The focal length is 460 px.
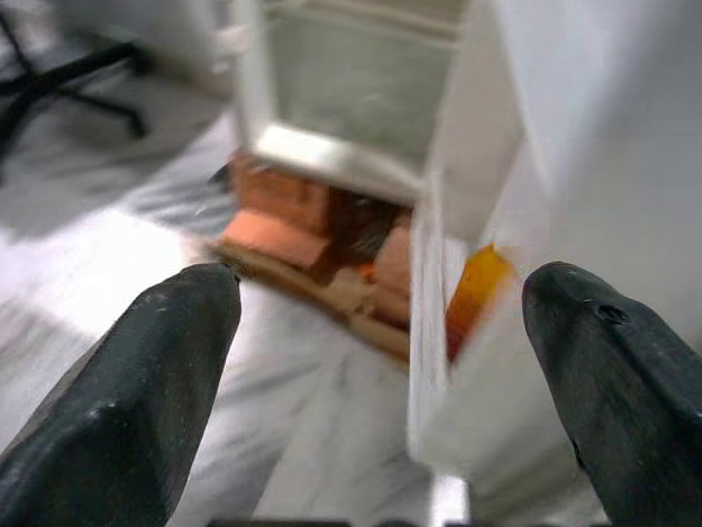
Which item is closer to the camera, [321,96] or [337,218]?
[321,96]

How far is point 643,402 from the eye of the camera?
0.062 meters

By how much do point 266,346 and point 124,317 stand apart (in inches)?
32.78

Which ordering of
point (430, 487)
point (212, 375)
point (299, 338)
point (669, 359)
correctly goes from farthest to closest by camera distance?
point (299, 338)
point (430, 487)
point (212, 375)
point (669, 359)

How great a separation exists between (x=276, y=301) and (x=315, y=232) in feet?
0.542

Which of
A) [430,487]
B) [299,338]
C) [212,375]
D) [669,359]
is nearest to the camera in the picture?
[669,359]

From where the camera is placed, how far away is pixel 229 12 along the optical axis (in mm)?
637

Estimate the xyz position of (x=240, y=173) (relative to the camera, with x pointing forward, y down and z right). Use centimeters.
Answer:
(91.4, -18.0, -22.2)

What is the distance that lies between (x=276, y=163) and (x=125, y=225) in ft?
1.409

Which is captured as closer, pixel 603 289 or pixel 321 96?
pixel 603 289

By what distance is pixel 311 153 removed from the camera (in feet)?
2.777

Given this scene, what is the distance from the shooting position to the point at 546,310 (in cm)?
9.2

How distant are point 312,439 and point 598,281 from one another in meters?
0.781

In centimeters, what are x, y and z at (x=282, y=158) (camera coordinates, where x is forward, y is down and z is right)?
(84.0, -19.3, -12.7)

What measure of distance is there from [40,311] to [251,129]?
54.9 cm

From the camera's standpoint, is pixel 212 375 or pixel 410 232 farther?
pixel 410 232

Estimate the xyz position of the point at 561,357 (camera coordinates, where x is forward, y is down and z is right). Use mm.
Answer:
(85, 18, 39)

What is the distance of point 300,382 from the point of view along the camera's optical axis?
84.5 centimetres

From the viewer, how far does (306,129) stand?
0.874 m

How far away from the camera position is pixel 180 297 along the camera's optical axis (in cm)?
7.6

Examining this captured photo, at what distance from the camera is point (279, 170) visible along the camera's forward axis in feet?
2.863

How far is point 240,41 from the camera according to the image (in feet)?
2.243

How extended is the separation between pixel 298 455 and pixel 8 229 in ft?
2.673
